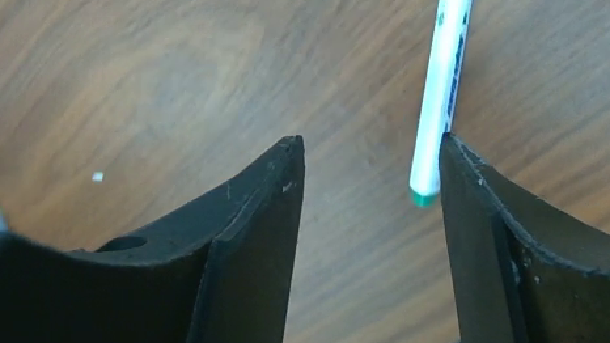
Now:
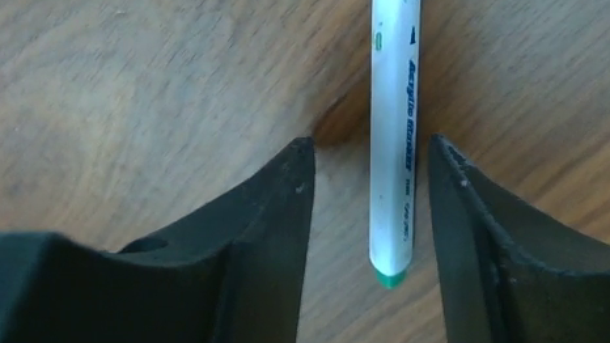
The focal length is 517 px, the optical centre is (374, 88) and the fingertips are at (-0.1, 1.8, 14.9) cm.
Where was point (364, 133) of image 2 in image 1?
[421, 85]
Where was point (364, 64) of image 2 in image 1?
[428, 37]
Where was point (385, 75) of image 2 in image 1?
[442, 43]
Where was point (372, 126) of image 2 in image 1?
[427, 79]
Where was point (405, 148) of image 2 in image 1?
[448, 98]
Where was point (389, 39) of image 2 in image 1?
[448, 18]
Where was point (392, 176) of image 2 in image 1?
[436, 117]
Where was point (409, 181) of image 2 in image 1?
[447, 124]
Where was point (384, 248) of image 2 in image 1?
[422, 173]
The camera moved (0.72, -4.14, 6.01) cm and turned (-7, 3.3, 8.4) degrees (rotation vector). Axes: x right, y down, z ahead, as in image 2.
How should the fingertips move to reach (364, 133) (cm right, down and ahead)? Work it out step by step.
Same point in image 1: (421, 85)
Lens distortion: small
With the camera's turn undone = (421, 85) rotated by (7, -3.3, -8.4) degrees = (386, 17)
Parallax in y = 17 - 133 = -116 px
Pixels from centre = 17 - 88 = -71 px
Depth = (focal length · move down - pixels from centre · move ahead) / parallax = (517 · (-4.14) - (-71) · 6.01) / (-116) = (-2140.38 - (-426.71)) / (-116) = -1713.67 / (-116) = 14.8 cm
Right of the camera = (x - centre x) · depth / focal length = (364 - 374) · 14.8 / 517 = -0.3 cm
Down from the camera = (y - centre y) · depth / focal length = (133 - 88) · 14.8 / 517 = 1.3 cm
Offset = (right, down, depth) - fingertips = (-0.3, 1.3, 14.8) - (-0.1, 1.8, 14.9) = (-0.2, -0.5, -0.1) cm
Would the fingertips close on that exact spot? yes
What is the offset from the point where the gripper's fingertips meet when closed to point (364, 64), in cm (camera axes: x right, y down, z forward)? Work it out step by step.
Same point in image 1: (428, 37)
Lens distortion: small
With the camera's turn undone = (428, 37) rotated by (7, -3.3, -8.4) degrees = (386, -33)
Parallax in y = -33 - 64 = -97 px
Pixels from centre = -33 - 88 = -121 px
Depth = (focal length · move down - pixels from centre · move ahead) / parallax = (517 · (-4.14) - (-121) · 6.01) / (-97) = (-2140.38 - (-727.21)) / (-97) = -1413.17 / (-97) = 14.6 cm
Right of the camera = (x - centre x) · depth / focal length = (364 - 374) · 14.6 / 517 = -0.3 cm
Down from the camera = (y - centre y) · depth / focal length = (64 - 88) · 14.6 / 517 = -0.7 cm
Offset = (right, down, depth) - fingertips = (-0.3, -0.7, 14.6) - (-0.1, 1.8, 14.9) = (-0.2, -2.5, -0.3) cm
Would the fingertips close on that exact spot? no
